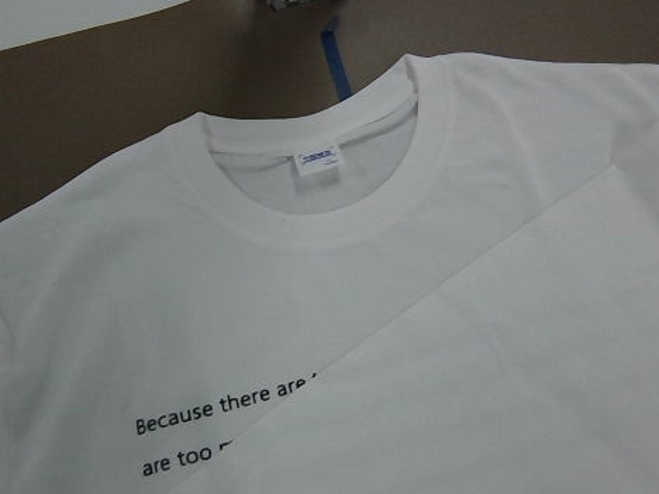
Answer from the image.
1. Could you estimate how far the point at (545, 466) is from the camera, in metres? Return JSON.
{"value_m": 0.358}
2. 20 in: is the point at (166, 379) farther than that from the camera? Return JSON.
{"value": false}
